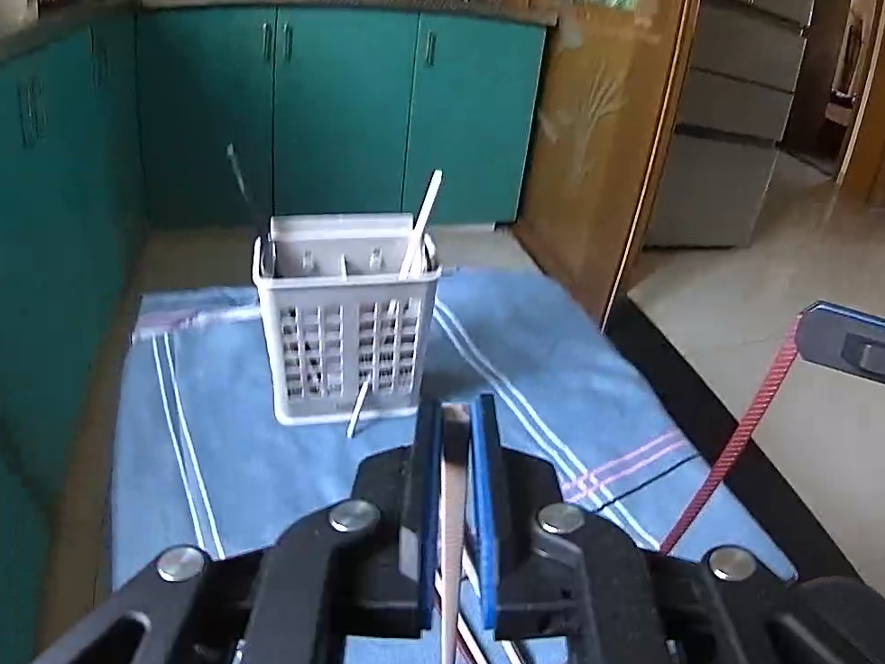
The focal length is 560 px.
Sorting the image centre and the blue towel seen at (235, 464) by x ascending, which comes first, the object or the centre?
the object

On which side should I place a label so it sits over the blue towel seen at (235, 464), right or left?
left

